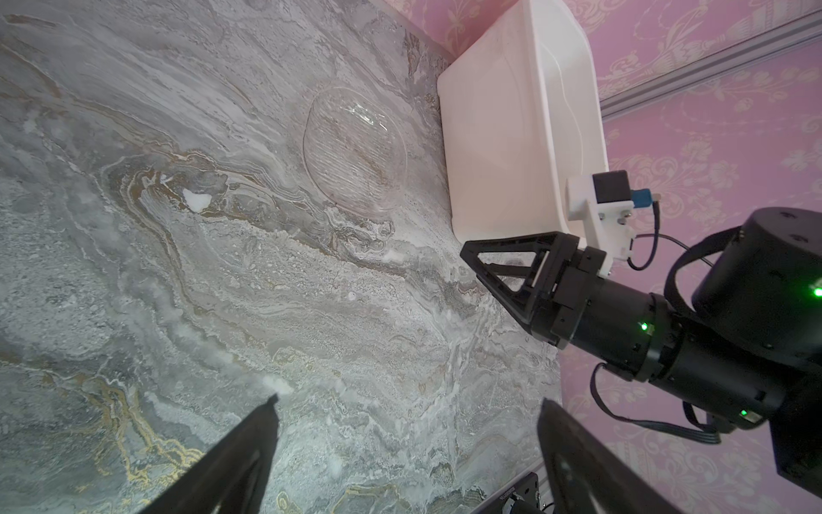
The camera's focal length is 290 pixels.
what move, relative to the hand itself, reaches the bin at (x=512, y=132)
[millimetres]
right 142; up 49; forward 338
